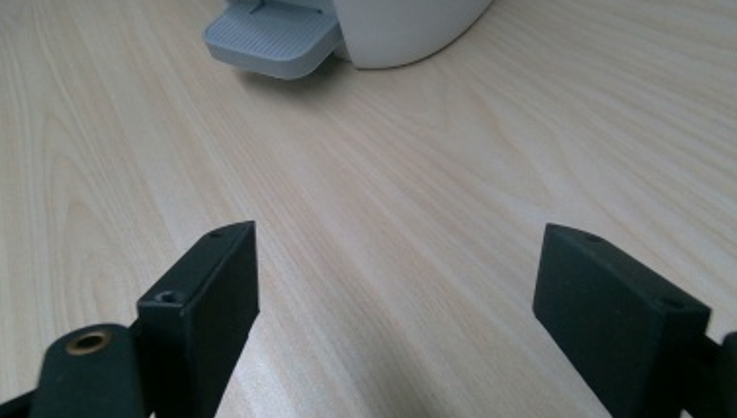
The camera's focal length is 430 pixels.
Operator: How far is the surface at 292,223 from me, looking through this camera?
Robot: approximately 17.9 cm
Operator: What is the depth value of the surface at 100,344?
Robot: approximately 6.3 cm
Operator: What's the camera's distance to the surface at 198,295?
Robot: approximately 6.8 cm
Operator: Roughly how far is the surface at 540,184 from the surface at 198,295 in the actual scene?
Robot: approximately 14.3 cm
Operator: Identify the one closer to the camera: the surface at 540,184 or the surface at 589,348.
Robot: the surface at 589,348
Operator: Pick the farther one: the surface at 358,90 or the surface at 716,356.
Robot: the surface at 358,90
